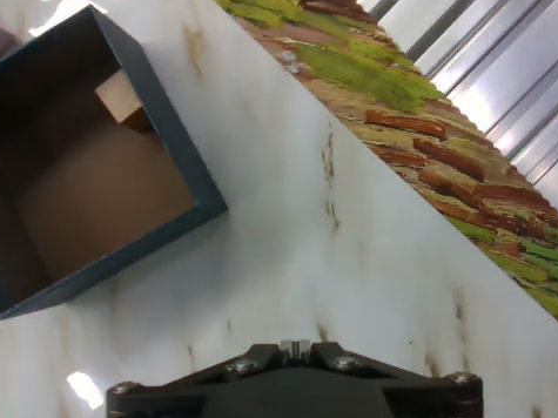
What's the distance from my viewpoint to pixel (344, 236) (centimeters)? 38 cm
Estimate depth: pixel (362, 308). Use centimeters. 38 cm
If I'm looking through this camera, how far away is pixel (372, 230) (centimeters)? 38 cm
